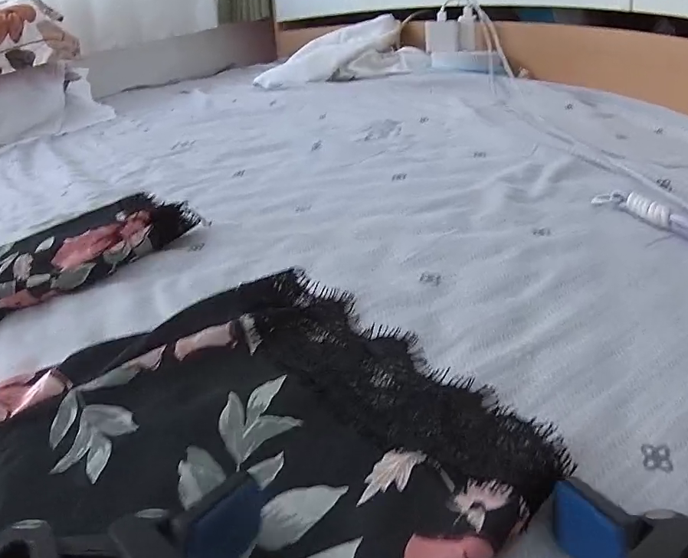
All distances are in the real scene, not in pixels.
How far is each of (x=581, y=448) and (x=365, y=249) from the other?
0.185 m

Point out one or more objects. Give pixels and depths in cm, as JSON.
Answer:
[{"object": "pants", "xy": [50, 438], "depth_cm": 20.1}, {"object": "bed", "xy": [486, 224], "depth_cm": 33.3}]

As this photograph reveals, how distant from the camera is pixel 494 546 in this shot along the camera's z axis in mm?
128

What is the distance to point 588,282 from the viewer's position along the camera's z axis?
25.9 cm

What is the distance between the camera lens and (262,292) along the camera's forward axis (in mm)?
269

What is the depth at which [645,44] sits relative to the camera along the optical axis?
0.684 metres

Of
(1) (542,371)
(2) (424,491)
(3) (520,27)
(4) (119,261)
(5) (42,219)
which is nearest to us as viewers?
(2) (424,491)

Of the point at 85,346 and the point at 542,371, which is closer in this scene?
the point at 542,371

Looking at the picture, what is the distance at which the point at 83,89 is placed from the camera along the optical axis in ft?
3.832

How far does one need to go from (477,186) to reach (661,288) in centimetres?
17.7

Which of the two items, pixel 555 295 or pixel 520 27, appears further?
pixel 520 27

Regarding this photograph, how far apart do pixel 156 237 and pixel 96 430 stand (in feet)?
0.615

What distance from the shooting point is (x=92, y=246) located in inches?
13.76

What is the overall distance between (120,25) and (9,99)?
60.4cm

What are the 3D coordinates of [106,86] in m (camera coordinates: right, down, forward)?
(-0.716, -0.587, 1.559)

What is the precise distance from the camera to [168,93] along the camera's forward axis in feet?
4.324

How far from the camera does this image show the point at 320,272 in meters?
0.307

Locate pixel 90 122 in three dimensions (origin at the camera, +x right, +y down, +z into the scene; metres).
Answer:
(-0.538, -0.340, 1.102)
